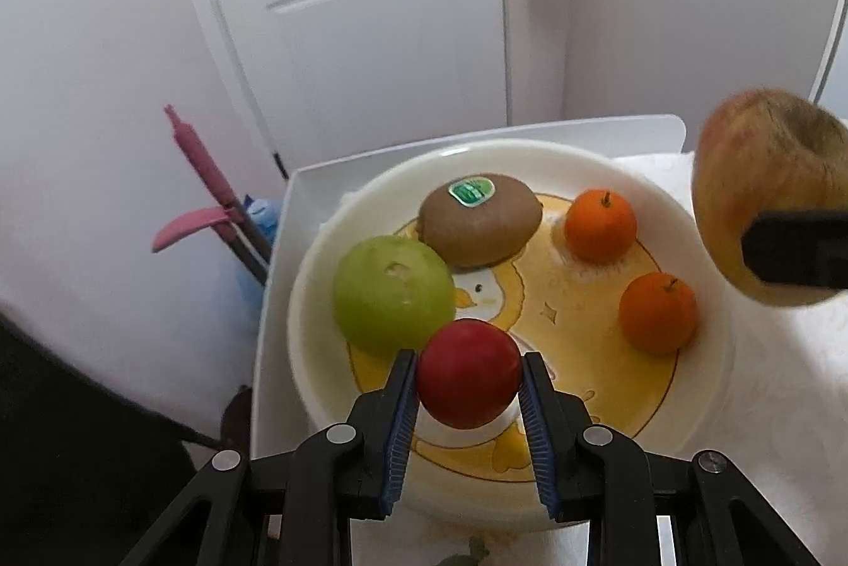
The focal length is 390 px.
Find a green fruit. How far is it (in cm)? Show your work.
Pixel: (394, 293)
Endpoints: (332, 310), (453, 280)
Size in the image = √((453 − 332)² + (310 − 280)²) = 125 px
Physical size ≈ 4.8 cm
Depth = focal length × physical size / size in the image = 390 × 4.8 / 125 = 15.0 cm
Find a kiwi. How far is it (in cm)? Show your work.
Pixel: (481, 217)
Endpoints: (465, 177), (494, 263)
Size in the image = √((494 − 465)² + (263 − 177)²) = 91 px
Physical size ≈ 4.4 cm
Depth = focal length × physical size / size in the image = 390 × 4.4 / 91 = 18.9 cm
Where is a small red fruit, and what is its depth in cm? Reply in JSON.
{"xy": [470, 372], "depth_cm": 10.2}
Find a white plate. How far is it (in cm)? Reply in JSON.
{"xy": [688, 230], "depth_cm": 17.5}
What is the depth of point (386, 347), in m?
0.142
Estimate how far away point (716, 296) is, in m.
0.151
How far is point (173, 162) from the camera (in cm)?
62.7
